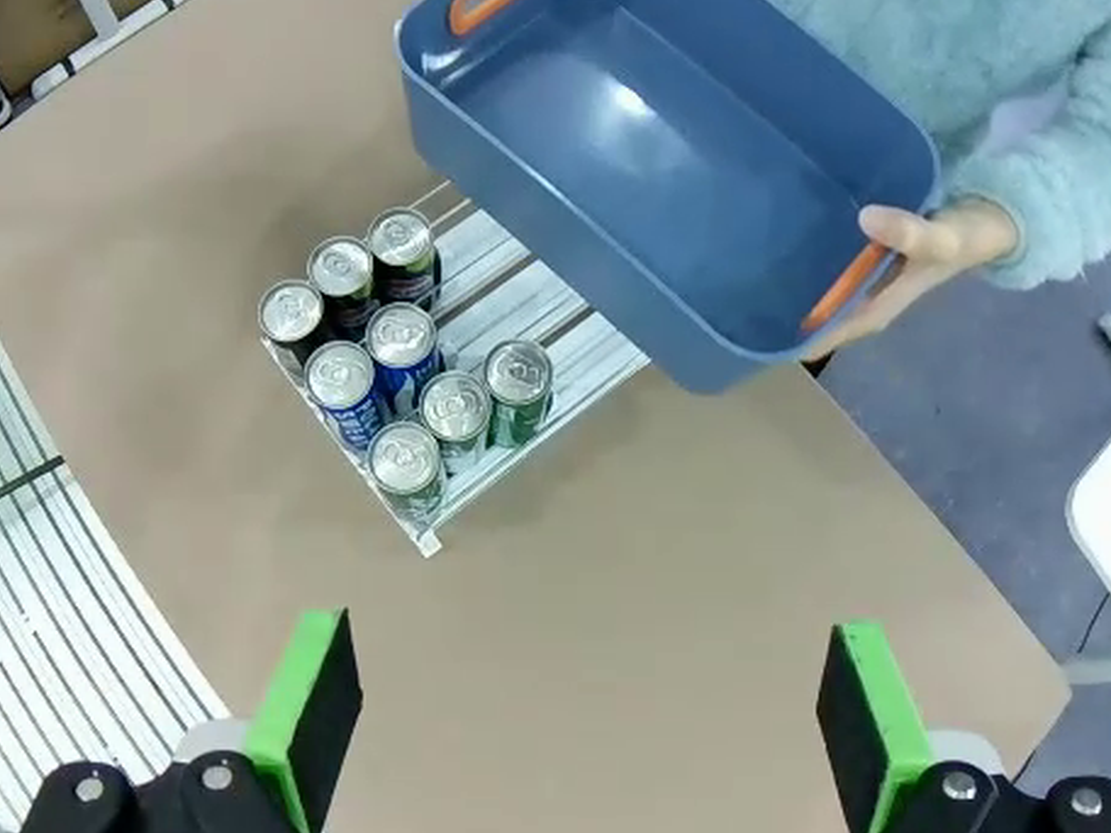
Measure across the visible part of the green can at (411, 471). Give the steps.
Real size ≈ 4.8 cm
Edge pixels: (376, 484), (441, 462)
Size in the image = sqrt((441 - 376)^2 + (484 - 462)^2) = 69 px
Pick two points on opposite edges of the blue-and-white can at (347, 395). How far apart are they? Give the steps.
Real size ≈ 4.3 cm
Edge pixels: (324, 411), (374, 379)
Size in the image = sqrt((374 - 324)^2 + (411 - 379)^2) = 59 px
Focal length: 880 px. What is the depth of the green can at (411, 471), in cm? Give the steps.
Distance from the camera = focal length * real size / size in the image = 880 * 4.8 / 69 = 61.2 cm
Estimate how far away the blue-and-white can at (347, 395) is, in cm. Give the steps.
Distance from the camera = focal length * real size / size in the image = 880 * 4.3 / 59 = 64.1 cm
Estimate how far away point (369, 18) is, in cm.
89.1
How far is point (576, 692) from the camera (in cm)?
70.2
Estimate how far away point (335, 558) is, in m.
0.719
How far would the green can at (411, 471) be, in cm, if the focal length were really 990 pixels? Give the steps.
Distance from the camera = focal length * real size / size in the image = 990 * 4.8 / 69 = 68.9 cm
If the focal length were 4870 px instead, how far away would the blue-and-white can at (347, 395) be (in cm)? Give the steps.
Distance from the camera = focal length * real size / size in the image = 4870 * 4.3 / 59 = 354.9 cm
